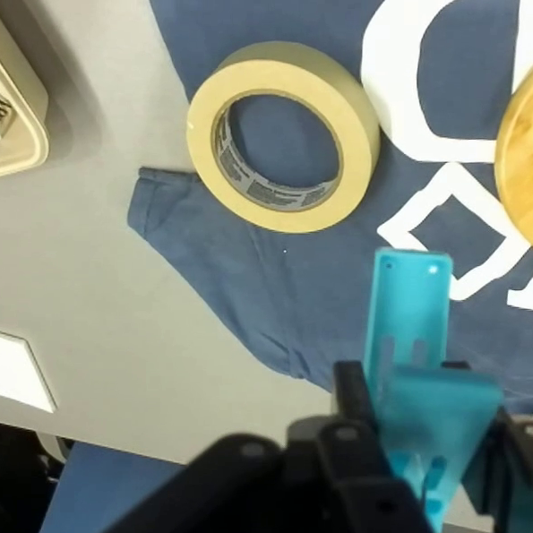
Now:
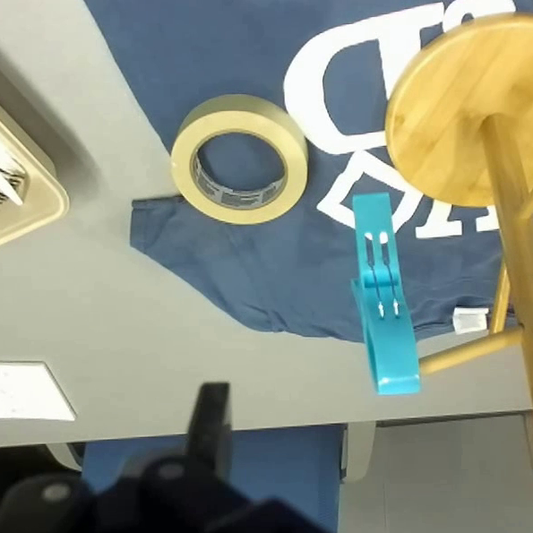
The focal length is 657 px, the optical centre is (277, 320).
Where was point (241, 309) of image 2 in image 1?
[256, 338]
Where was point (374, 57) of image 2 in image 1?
[507, 23]
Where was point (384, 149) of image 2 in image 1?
[490, 167]
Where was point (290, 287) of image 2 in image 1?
[322, 328]
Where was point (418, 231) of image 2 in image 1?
[511, 296]
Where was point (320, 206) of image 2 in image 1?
[381, 230]
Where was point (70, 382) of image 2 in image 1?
[52, 370]
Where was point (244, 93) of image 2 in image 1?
[304, 43]
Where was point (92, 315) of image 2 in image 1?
[82, 300]
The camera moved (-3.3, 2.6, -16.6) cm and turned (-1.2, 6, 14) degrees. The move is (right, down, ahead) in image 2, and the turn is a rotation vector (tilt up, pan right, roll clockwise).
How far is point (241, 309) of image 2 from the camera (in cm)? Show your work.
In image 1: (256, 338)
Lens distortion: small
Corrected for the turn = (256, 338) rotated by (1.2, -6, -14) degrees = (191, 337)
Shift in x = 191 - 241 = -50 px
Pixels from centre = 191 - 277 = -86 px
Depth = (focal length * move right - pixels from centre * move ahead) / shift = (657 * (-3.3) - (-86) * (-16.6)) / (-50) = (-2168.1 - 1427.6) / (-50) = -3595.7 / (-50) = 71.9 cm
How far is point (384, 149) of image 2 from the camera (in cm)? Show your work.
In image 1: (490, 167)
Lens distortion: small
Corrected for the turn = (490, 167) rotated by (1.2, -6, -14) degrees = (374, 119)
Shift in y = 119 - 149 = -30 px
Pixels from centre = 119 - 320 = -201 px
Depth = (focal length * move down - pixels from centre * move ahead) / shift = (657 * 2.6 - (-201) * (-16.6)) / (-30) = (1708.2 - 3336.6) / (-30) = -1628.4 / (-30) = 54.3 cm
